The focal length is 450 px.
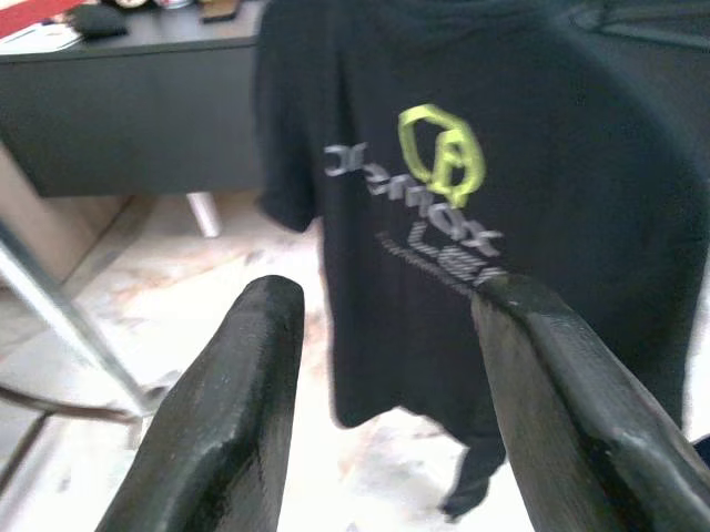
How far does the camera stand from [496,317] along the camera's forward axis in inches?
3.41

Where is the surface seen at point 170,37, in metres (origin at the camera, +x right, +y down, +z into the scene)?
(-0.347, -0.420, 0.822)

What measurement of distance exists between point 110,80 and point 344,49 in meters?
0.751

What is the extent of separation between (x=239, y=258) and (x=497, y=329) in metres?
1.153

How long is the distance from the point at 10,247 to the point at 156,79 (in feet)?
1.657

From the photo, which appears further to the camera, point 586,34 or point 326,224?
point 326,224

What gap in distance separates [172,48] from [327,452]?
77.9 cm

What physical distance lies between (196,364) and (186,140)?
970 mm

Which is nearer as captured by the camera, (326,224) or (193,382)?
(193,382)

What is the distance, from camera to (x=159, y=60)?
0.829m

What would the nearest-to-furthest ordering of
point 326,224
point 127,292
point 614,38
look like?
point 614,38 → point 326,224 → point 127,292

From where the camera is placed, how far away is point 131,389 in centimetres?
73.3

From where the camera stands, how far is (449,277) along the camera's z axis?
14.94 inches

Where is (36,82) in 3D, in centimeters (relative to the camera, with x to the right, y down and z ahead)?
(-62.5, -35.4, 86.6)

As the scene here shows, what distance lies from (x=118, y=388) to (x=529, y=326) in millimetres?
780

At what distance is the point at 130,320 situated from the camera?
3.476 ft

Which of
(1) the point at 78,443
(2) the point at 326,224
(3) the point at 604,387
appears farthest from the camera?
(1) the point at 78,443

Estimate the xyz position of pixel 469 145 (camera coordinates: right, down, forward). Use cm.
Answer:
(6.5, -7.1, 26.8)

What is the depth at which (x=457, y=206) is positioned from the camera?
0.315 m

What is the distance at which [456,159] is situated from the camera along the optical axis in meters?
0.284

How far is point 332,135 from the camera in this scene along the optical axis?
0.369 m

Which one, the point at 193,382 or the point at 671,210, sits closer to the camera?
the point at 193,382

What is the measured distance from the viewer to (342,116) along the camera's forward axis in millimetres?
353
